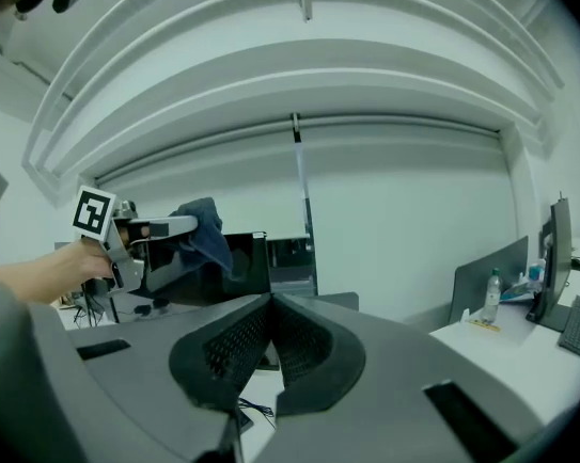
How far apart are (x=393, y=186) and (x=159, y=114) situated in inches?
51.50

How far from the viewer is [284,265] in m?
0.78

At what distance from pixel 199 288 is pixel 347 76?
98.6cm

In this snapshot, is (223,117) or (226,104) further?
(223,117)

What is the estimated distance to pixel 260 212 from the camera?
30.40 inches

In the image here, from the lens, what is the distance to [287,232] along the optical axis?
76.5 cm

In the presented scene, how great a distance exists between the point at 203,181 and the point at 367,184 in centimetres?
86.7

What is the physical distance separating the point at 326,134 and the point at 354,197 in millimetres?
360

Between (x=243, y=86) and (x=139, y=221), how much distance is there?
0.76m

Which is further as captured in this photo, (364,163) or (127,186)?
(127,186)

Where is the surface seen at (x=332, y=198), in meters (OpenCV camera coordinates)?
(0.206, -0.153, 0.753)

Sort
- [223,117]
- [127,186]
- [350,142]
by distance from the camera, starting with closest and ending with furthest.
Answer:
[223,117] → [350,142] → [127,186]

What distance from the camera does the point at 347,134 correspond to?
2.449 ft

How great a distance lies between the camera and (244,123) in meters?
0.73

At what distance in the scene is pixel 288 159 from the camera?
76.5 centimetres

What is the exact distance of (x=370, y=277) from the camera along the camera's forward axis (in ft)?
2.44

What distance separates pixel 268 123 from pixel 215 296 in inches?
32.66

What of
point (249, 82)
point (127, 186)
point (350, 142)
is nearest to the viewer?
point (249, 82)

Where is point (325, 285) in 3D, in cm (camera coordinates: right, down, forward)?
(16.9, 25.7, 75.5)

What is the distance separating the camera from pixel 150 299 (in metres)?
0.35

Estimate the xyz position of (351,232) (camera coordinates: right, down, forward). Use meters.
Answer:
(0.293, 0.005, 0.749)

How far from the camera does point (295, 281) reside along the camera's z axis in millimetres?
775
